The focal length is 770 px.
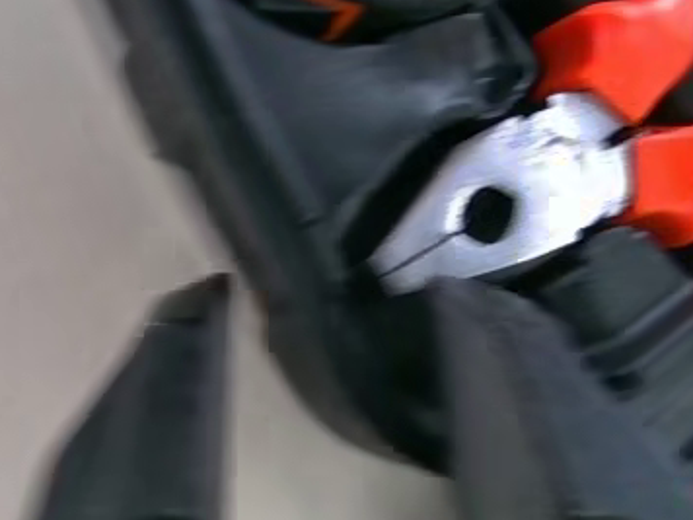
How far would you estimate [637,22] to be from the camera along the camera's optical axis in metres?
0.130

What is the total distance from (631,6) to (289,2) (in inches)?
2.42

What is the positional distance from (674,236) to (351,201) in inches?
2.54

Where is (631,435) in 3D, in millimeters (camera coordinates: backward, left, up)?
(-71, -25, -16)

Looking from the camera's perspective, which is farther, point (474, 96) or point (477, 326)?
point (474, 96)

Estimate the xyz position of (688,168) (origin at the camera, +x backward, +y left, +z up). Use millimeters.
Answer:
(-132, -56, 15)

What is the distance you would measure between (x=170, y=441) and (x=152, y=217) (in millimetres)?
63

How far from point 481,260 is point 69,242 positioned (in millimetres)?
63

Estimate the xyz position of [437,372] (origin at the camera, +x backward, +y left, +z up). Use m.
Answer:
(-0.100, -0.011, -0.014)

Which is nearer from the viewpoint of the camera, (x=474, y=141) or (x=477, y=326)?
(x=477, y=326)

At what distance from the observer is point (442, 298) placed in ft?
0.309

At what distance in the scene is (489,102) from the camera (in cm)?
12.0

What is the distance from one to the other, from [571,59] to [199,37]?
67 mm

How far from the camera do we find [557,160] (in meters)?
0.127

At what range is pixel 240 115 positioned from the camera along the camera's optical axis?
9.2 centimetres

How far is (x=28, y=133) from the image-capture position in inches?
4.64

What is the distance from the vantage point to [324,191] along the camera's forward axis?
0.326 ft

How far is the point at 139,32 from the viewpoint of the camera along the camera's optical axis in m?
0.094

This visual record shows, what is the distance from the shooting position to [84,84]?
123mm
